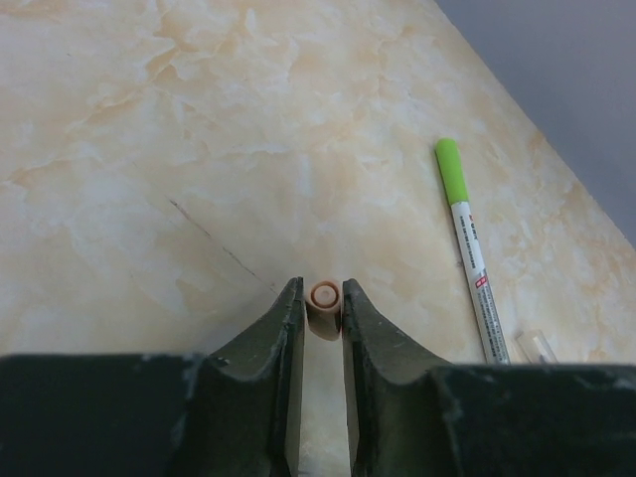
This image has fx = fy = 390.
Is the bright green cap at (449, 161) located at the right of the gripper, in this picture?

Yes.

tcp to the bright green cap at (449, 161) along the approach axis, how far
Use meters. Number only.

0.105

